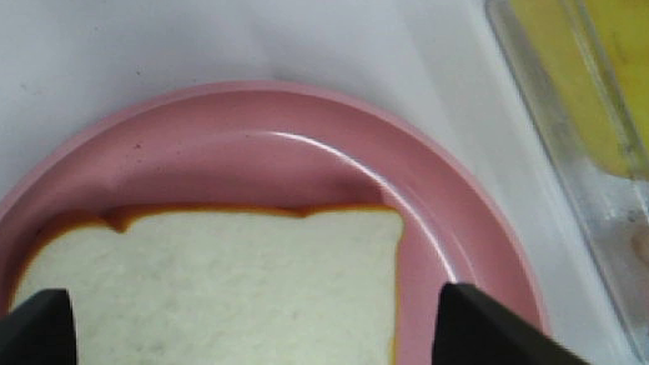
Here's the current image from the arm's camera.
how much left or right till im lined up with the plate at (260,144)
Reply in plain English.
For the plate: 0.004 meters right.
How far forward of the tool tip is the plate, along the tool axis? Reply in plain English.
I'd say 0.112 meters.
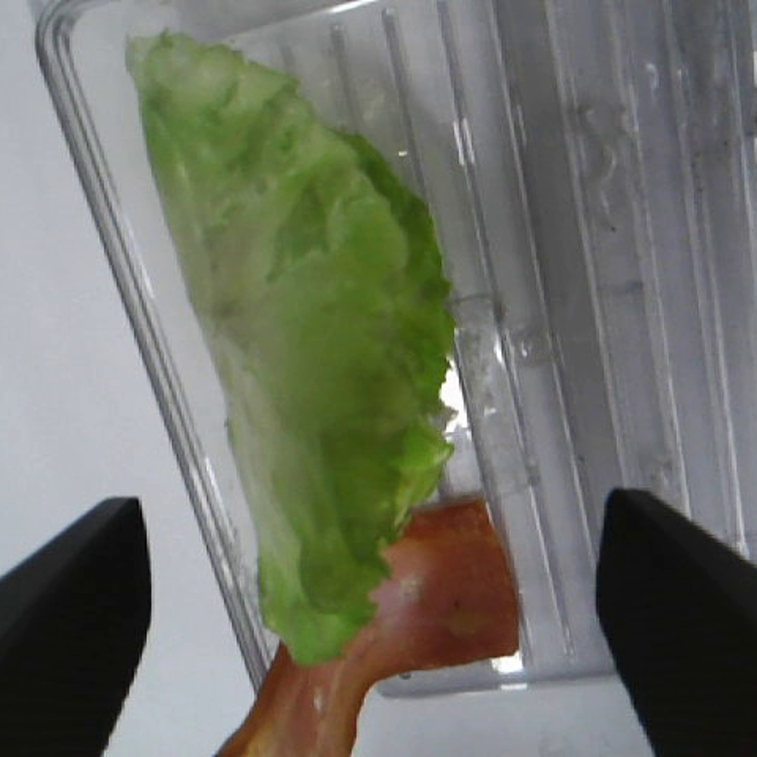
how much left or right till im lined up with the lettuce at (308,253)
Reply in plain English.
For the lettuce: 0.009 meters left.
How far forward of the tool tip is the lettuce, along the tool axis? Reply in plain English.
I'd say 0.015 meters.
